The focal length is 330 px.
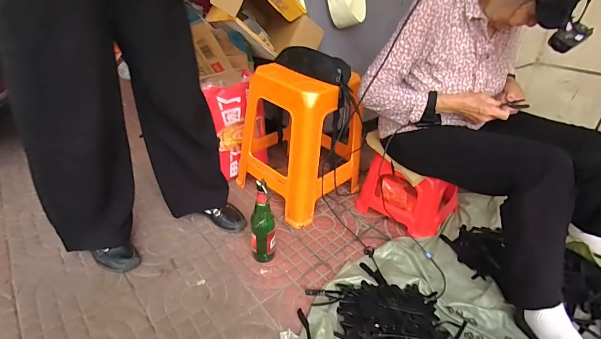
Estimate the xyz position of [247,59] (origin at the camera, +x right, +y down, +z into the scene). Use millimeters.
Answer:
(-207, -432, 1298)

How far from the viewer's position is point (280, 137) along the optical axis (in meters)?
1.284

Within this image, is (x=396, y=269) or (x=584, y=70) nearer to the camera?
(x=396, y=269)

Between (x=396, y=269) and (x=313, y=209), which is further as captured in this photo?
(x=313, y=209)

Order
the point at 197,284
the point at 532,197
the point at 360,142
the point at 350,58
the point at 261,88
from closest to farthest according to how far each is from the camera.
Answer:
the point at 532,197, the point at 197,284, the point at 261,88, the point at 360,142, the point at 350,58

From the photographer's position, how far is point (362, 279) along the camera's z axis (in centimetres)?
94.2

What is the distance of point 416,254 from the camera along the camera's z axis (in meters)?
1.013

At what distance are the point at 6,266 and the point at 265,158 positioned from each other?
2.936ft

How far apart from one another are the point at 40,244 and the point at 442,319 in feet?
3.944

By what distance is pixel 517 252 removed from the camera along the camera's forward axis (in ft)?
2.548

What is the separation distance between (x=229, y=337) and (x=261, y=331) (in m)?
0.078

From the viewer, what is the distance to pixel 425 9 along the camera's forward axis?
30.73 inches

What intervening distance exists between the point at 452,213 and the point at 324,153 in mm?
536

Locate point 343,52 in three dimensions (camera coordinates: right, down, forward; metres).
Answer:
(0.181, -0.497, 1.399)

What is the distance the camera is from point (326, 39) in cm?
134.9

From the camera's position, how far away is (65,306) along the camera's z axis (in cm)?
84.0

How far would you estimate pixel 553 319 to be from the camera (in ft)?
2.518

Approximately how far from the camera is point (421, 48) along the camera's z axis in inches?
32.74

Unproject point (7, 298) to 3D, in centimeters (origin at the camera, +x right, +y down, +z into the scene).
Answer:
(-74.8, 32.8, 84.1)

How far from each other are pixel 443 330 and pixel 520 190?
1.297 ft

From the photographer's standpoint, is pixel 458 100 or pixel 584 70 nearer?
pixel 458 100

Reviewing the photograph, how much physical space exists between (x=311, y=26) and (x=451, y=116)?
0.623 meters

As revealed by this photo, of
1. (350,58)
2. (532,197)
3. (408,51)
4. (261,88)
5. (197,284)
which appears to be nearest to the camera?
(532,197)
